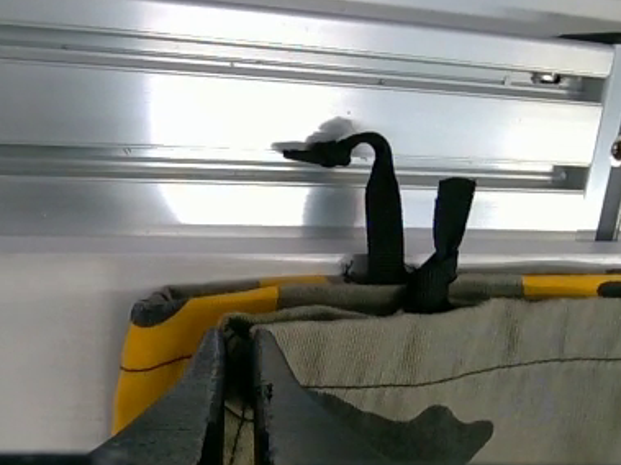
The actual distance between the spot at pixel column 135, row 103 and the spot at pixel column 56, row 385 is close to 8.1 cm.
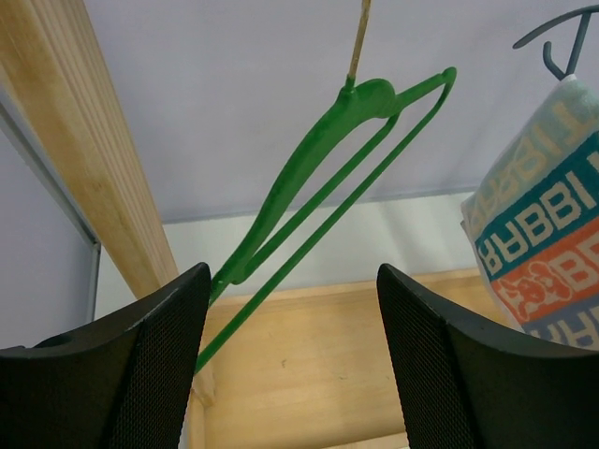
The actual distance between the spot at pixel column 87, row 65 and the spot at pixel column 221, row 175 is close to 50.9 cm.
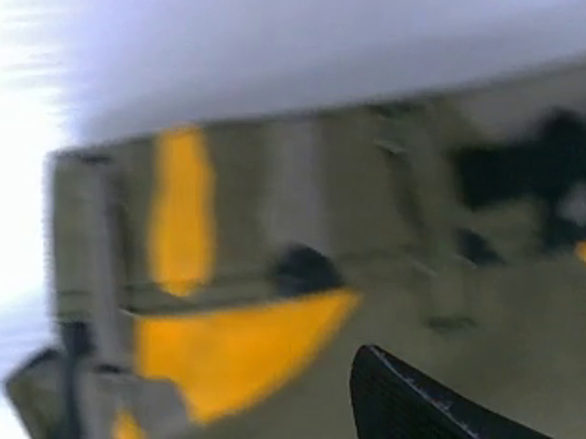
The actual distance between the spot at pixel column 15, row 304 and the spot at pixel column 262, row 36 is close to 11.6 cm.
